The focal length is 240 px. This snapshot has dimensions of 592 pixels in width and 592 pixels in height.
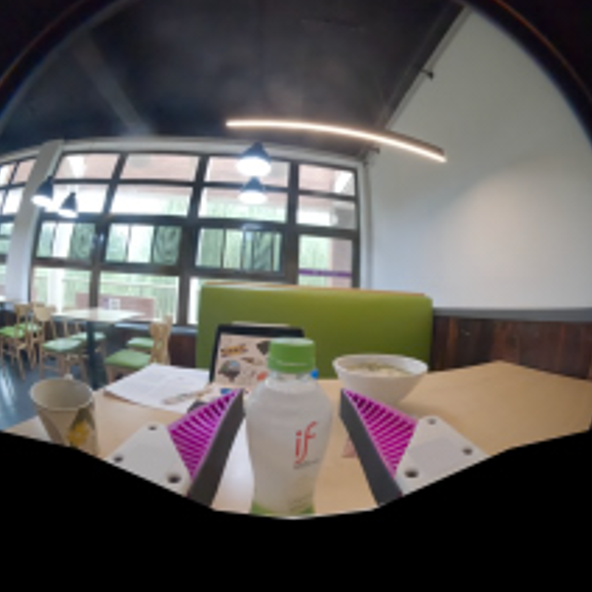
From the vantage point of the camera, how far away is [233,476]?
0.223m

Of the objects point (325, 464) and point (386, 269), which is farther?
point (386, 269)

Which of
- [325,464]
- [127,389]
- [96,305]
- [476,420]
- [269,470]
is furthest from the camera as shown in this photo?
[96,305]

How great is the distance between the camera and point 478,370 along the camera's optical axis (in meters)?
0.651

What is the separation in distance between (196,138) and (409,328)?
130.20 inches

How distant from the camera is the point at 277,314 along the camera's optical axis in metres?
1.189

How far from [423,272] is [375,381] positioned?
1568 mm

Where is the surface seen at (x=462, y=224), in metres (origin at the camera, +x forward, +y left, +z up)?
(1.221, -1.042, 0.448)

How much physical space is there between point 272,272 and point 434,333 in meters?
2.076

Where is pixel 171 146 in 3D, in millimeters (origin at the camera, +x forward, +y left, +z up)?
(2579, 1715, 2079)

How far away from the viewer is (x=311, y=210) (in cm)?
300.7

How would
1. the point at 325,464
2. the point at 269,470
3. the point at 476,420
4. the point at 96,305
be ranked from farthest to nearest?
the point at 96,305 > the point at 476,420 > the point at 325,464 > the point at 269,470

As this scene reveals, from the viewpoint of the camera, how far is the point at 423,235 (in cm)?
167.6

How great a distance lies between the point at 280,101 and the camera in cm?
218.0

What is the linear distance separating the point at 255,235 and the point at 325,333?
2077 millimetres

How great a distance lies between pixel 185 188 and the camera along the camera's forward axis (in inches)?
108.83

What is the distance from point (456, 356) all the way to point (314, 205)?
2556 millimetres

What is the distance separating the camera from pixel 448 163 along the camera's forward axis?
4.182 feet

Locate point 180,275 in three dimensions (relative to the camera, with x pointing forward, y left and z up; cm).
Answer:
(276.2, 142.1, 26.0)

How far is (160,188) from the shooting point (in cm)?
267.2

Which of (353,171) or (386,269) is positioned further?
(353,171)

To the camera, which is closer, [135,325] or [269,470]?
[269,470]

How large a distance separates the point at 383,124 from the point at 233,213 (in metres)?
2.208
